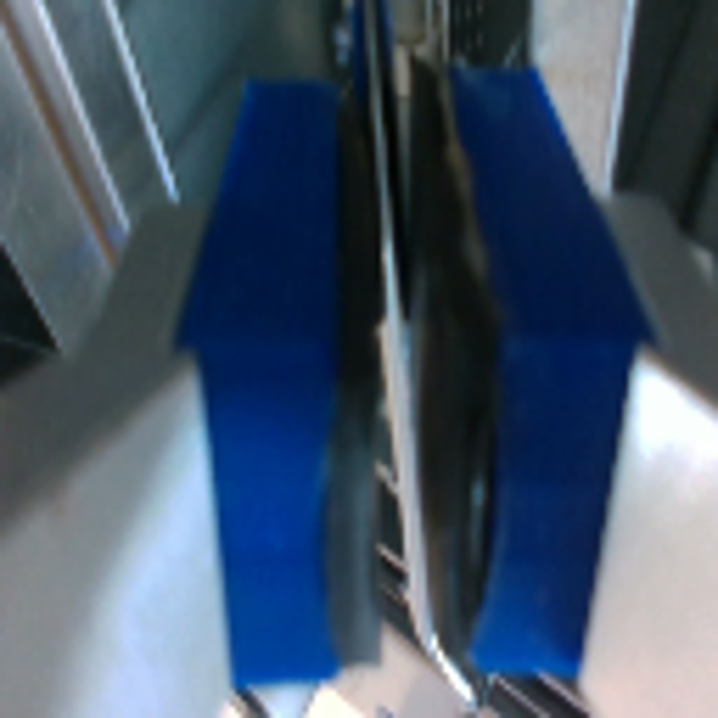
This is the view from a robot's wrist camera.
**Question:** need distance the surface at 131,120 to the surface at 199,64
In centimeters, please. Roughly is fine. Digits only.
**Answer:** 3

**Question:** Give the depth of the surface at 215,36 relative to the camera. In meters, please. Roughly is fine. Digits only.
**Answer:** 0.17

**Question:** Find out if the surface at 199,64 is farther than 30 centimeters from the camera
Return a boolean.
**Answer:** false

